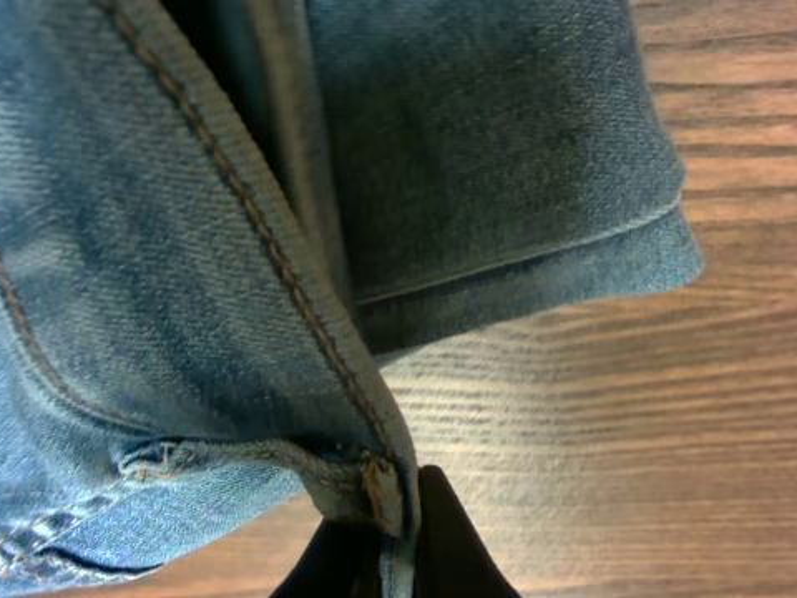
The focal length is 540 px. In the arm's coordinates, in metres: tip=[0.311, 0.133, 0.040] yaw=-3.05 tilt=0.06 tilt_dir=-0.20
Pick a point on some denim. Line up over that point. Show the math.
Denim: at (161, 249)
Going straight down, the gripper lands at: (407, 360)
Offset right in the picture ≈ -0.060 m
Offset up in the picture ≈ 0.029 m
Picture right, in the arm's axes = (cos(yaw), sin(yaw)) = (cos(-3.05), sin(-3.05)) = (-0.996, -0.091)
Picture up, in the arm's axes = (-sin(yaw), cos(yaw)) = (0.091, -0.996)
Move = offset right × picture right + offset up × picture up = -0.060 × (-0.996, -0.091) + 0.029 × (0.091, -0.996) = (0.062, -0.023) m
New position = tip + move = (0.311, 0.133) + (0.062, -0.023) = (0.373, 0.110) m
Length of the move = √(0.062² + (-0.023)²) = 0.066 m
Lined up to begin with (within 0.02 m)? 0.066 ≥ 0.02, so no
